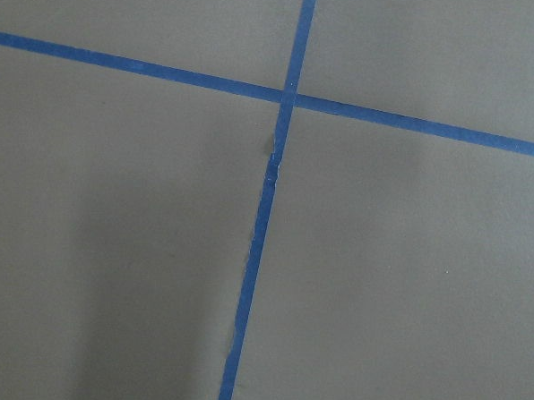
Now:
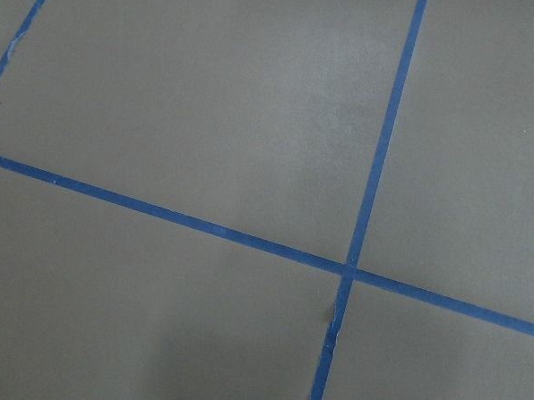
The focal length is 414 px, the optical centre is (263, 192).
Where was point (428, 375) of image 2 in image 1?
[376, 197]
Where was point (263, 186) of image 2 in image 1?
[181, 7]
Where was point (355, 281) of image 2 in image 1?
[295, 107]
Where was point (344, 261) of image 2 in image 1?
[282, 87]
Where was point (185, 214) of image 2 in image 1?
[92, 50]
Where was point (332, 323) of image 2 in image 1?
[273, 155]
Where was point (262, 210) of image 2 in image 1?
[182, 37]
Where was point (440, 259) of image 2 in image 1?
[389, 74]
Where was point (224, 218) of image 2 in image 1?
[139, 51]
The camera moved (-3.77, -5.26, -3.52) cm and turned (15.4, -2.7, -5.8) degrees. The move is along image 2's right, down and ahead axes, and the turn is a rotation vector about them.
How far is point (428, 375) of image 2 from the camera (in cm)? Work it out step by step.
In image 1: (376, 197)
Lens distortion: small
With the camera's turn undone = (376, 197) rotated by (-15.4, 2.7, 5.8) degrees = (396, 326)
Parallax in y = 326 − 375 = -49 px
Pixels from centre = 326 − 192 = 134 px
Depth = (focal length × move down − pixels from centre × move ahead) ÷ parallax = (414 × (-5.26) − 134 × (-3.52)) ÷ (-49) = (-2177.64 − (-471.68)) ÷ (-49) = -1705.96 ÷ (-49) = 34.8 cm
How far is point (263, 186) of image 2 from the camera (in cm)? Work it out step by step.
In image 1: (181, 7)
Lens distortion: small
With the camera's turn undone = (181, 7) rotated by (-15.4, 2.7, 5.8) degrees = (219, 124)
Parallax in y = 124 − 186 = -62 px
Pixels from centre = 124 − 192 = -68 px
Depth = (focal length × move down − pixels from centre × move ahead) ÷ parallax = (414 × (-5.26) − (-68) × (-3.52)) ÷ (-62) = (-2177.64 − 239.36) ÷ (-62) = -2417 ÷ (-62) = 39.0 cm
